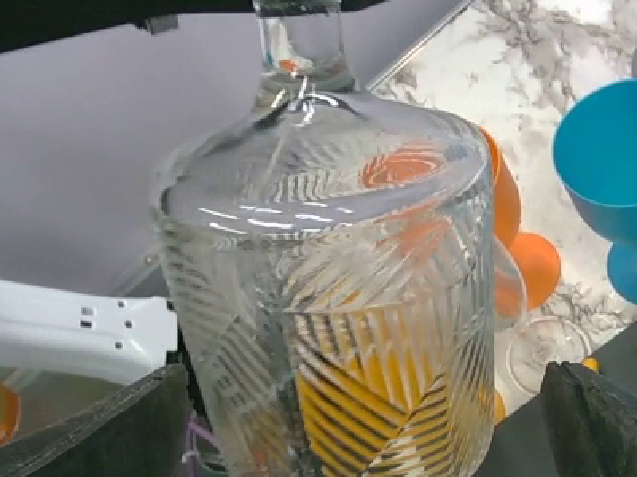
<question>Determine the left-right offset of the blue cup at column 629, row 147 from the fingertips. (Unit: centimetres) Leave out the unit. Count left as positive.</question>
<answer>-15.7</answer>
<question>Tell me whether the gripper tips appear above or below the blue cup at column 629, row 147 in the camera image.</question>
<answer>below</answer>
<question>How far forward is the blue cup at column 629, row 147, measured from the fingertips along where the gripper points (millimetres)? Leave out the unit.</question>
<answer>246</answer>
